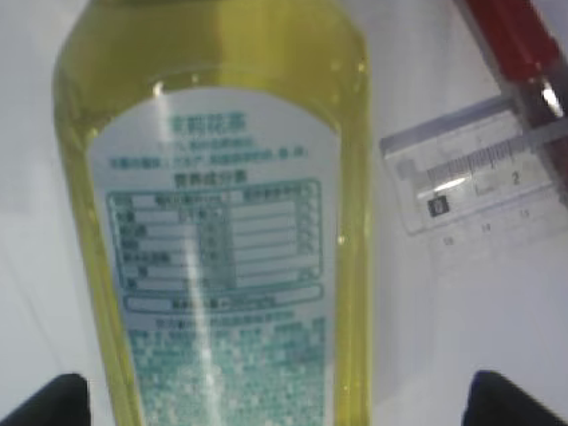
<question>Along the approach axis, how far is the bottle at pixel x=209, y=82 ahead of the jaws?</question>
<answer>~8 millimeters</answer>
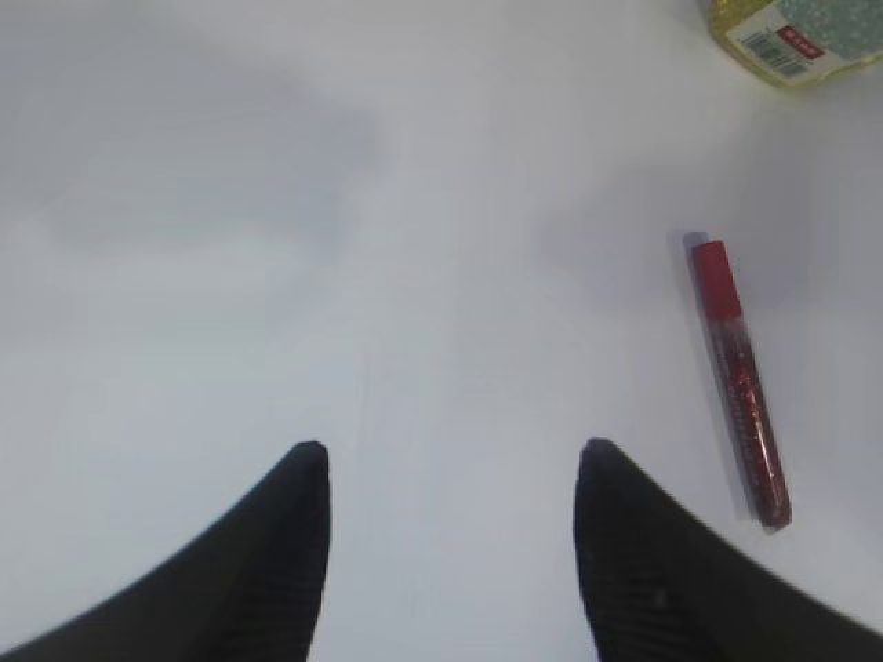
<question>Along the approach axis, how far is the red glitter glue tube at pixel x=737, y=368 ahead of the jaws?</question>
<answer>~155 millimeters</answer>
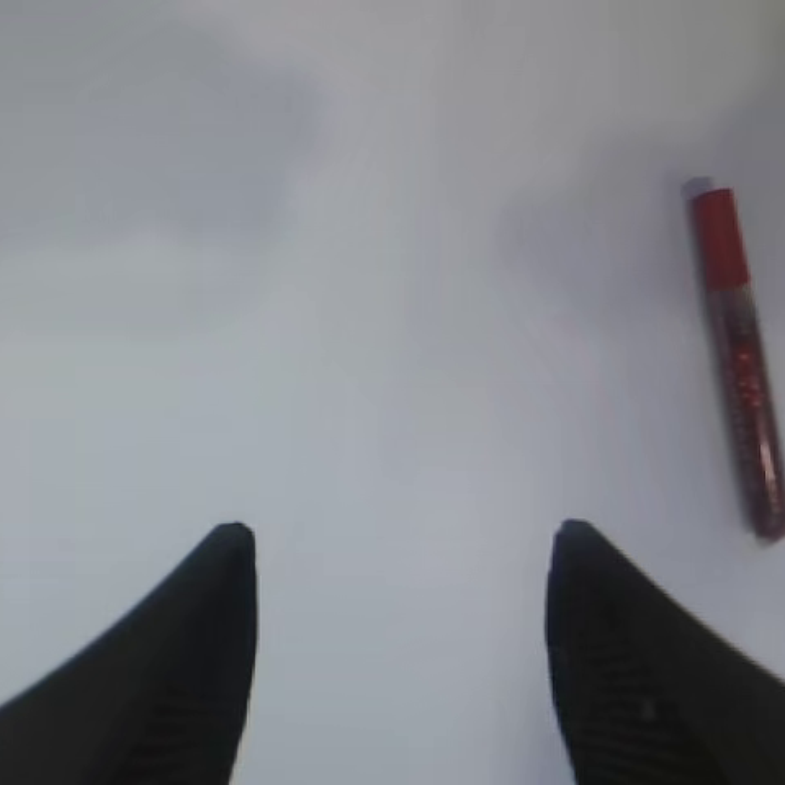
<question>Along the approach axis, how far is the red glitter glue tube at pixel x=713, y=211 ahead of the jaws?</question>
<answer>~169 millimeters</answer>
